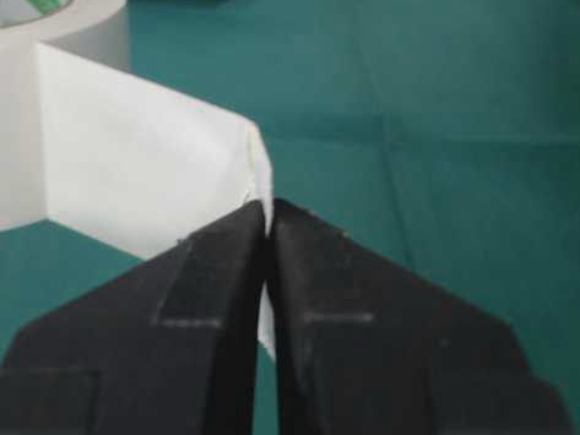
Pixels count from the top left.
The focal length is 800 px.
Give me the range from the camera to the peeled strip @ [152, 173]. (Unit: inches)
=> Approximately 7 in
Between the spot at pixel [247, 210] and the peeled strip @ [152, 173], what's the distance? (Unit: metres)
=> Approximately 0.03 m
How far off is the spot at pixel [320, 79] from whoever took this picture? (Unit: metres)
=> Approximately 0.57 m
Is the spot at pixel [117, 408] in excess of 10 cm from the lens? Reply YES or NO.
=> NO
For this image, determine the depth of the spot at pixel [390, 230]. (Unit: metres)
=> Approximately 0.46 m
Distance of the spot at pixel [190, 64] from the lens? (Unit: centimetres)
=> Approximately 57 cm
